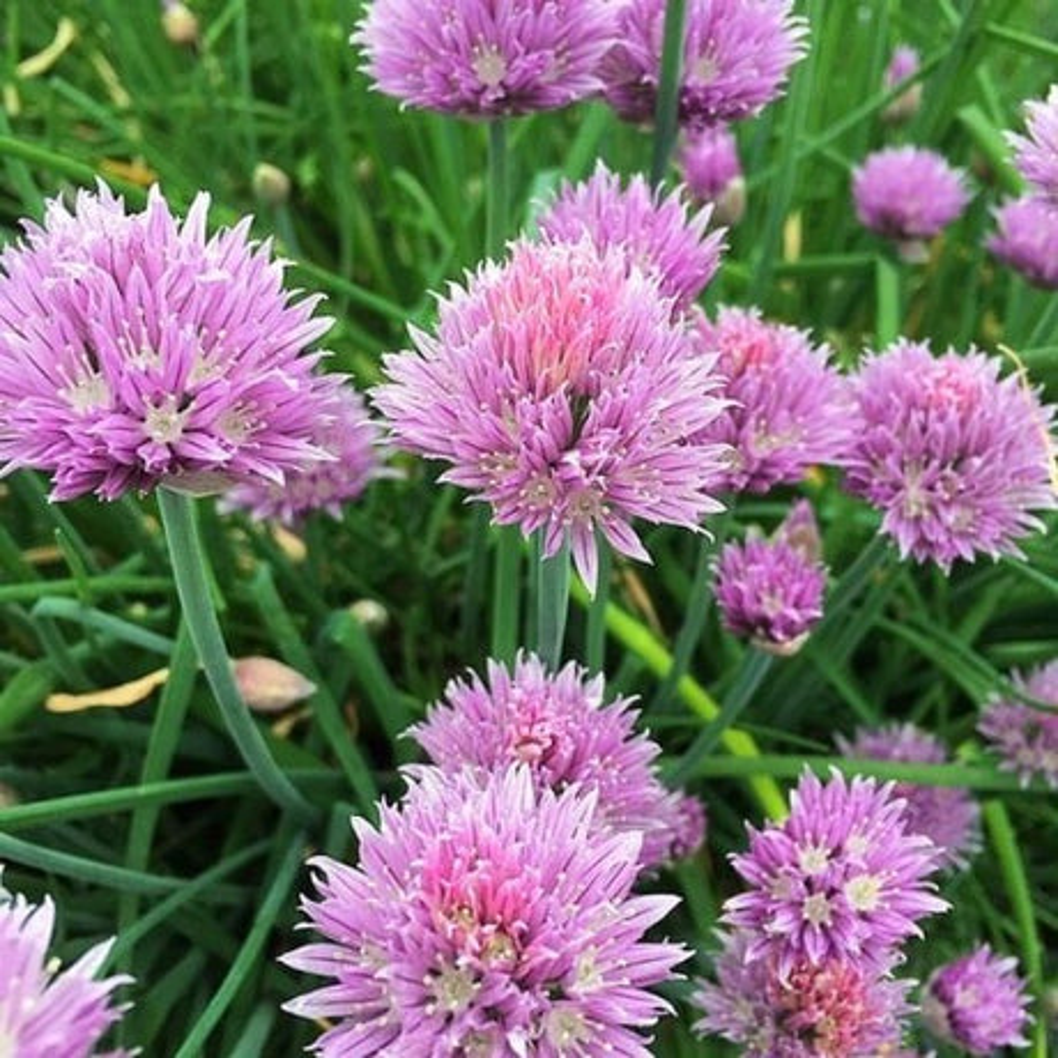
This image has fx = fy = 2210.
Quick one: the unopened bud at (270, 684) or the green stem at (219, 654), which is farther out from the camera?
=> The unopened bud.
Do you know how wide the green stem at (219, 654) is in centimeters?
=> 0.3 cm.
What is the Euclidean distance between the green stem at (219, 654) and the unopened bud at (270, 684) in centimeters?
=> 4.6 cm.
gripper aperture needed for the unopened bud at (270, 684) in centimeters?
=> 0.7 cm.
